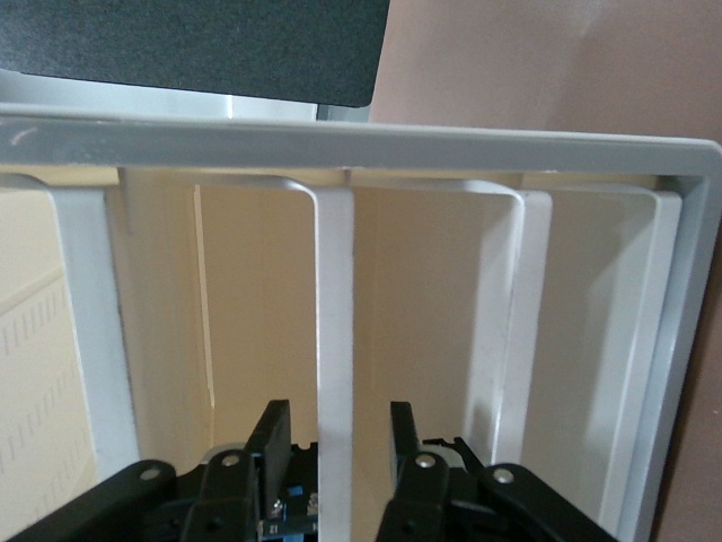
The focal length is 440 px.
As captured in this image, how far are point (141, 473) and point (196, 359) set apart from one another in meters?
0.148

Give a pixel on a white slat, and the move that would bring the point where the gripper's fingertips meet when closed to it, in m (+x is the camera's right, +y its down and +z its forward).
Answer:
[335,294], offset (0.002, -0.057, -0.034)

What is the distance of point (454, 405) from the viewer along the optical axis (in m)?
0.198

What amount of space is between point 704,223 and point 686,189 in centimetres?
1.5

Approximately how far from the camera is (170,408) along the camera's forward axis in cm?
16.6

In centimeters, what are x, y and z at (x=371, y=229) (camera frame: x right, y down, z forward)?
(0.5, -2.9, 27.8)

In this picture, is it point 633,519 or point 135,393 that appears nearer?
point 135,393

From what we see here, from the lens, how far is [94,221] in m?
0.112

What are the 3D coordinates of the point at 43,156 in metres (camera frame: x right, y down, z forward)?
(-0.075, -0.028, 0.101)

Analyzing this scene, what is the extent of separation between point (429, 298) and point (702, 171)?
0.120 metres

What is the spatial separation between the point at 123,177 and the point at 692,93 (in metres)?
0.223

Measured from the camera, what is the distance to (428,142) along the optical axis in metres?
0.125

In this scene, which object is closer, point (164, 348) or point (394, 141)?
point (394, 141)

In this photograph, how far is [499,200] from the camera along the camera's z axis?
5.99 inches

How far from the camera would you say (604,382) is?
0.199 meters

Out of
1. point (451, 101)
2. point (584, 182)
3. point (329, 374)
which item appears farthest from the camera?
point (451, 101)

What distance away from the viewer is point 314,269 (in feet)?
1.029

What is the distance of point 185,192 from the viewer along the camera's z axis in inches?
8.96
